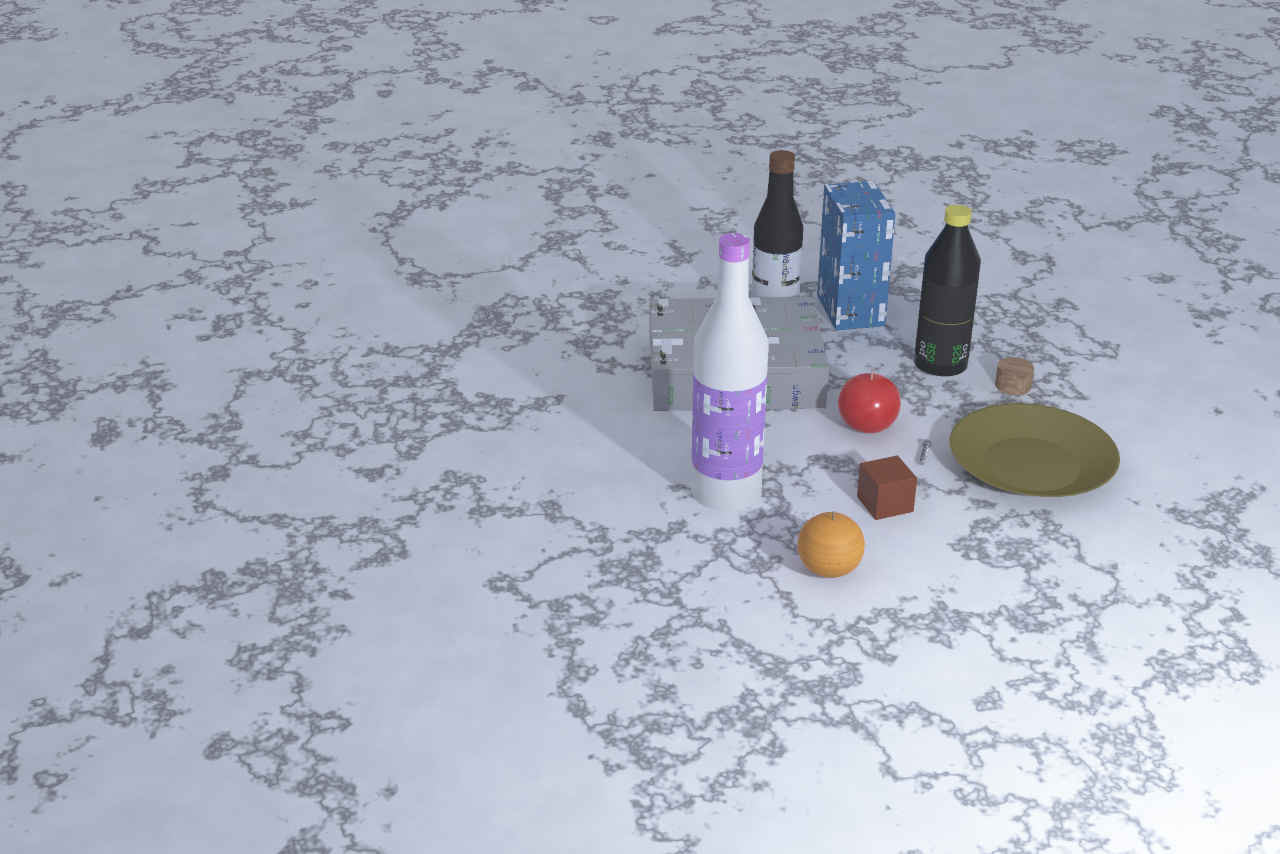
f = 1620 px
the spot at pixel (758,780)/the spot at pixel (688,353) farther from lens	The spot at pixel (688,353).
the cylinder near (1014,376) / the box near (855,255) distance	25 centimeters.
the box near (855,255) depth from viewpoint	198 centimeters.
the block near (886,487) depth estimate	169 centimeters.
